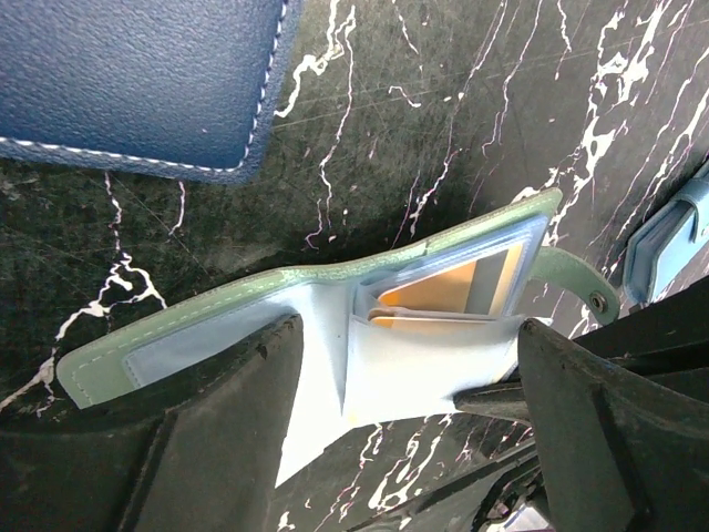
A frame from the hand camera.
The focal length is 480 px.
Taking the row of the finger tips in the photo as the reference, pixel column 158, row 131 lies above it.
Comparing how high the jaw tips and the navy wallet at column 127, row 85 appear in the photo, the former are lower.
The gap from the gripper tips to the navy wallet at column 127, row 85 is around 3.9 in.
